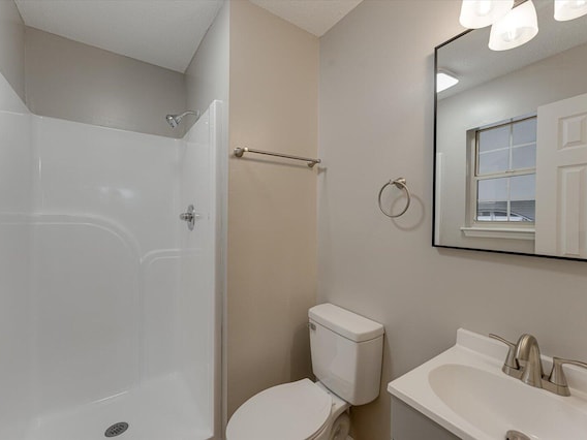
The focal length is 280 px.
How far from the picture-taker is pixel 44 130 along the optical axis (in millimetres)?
1761

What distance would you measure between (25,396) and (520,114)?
105 inches

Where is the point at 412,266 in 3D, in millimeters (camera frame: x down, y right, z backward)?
(207, 526, -1186)

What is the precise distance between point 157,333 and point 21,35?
2.04 metres

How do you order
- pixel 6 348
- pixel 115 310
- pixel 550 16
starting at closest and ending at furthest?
pixel 550 16
pixel 6 348
pixel 115 310

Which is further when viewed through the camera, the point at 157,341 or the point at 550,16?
the point at 157,341

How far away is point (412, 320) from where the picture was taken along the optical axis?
1.18 metres

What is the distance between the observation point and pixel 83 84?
1966 mm

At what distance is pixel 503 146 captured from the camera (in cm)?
90

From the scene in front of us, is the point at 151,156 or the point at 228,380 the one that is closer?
the point at 228,380

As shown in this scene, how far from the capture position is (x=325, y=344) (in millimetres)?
1394

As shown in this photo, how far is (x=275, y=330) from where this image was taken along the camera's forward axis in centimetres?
156

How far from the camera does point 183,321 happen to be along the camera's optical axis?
6.43 feet

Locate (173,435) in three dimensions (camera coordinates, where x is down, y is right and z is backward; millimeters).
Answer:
(1191, -661, -1560)

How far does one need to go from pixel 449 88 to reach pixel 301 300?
130 centimetres

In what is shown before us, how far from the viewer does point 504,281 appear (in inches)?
35.7

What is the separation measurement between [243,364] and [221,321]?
25 centimetres

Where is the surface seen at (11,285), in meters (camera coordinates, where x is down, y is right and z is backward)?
(0.32, -1.38, -1.43)

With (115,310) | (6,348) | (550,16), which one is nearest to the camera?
(550,16)

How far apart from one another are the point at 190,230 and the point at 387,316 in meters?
1.32

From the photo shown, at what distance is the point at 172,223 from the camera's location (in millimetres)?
2169

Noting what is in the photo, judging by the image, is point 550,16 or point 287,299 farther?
point 287,299

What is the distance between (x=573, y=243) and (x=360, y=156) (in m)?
0.91
